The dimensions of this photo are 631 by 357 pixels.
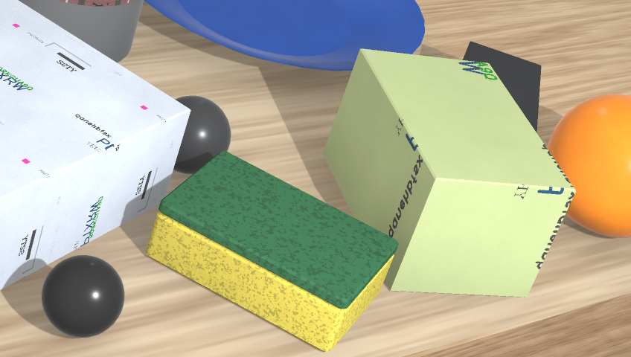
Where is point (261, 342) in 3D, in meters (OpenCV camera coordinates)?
(-0.024, 0.074, 0.718)

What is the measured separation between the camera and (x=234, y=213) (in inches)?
29.02

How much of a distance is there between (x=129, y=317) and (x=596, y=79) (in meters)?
0.46

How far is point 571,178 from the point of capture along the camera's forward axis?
85.1cm

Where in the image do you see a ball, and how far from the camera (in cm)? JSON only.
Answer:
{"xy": [82, 296], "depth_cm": 66.2}

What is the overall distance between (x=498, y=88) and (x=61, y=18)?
23.4 cm

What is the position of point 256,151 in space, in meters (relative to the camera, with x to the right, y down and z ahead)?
(-0.032, -0.015, 0.851)

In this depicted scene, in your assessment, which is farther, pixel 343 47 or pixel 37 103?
pixel 343 47

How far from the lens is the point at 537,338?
8.082ft

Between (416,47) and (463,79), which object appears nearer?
(463,79)

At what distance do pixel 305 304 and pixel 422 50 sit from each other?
13.03 inches

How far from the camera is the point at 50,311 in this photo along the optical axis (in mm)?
667

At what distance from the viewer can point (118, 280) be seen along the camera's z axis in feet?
2.21

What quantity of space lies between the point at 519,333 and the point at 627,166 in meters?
1.65

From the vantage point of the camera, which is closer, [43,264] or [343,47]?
[43,264]

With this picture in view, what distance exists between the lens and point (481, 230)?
773mm

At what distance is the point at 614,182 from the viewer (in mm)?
839

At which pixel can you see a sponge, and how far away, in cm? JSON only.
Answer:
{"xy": [271, 249], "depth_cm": 72.2}

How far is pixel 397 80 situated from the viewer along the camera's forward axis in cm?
81.4
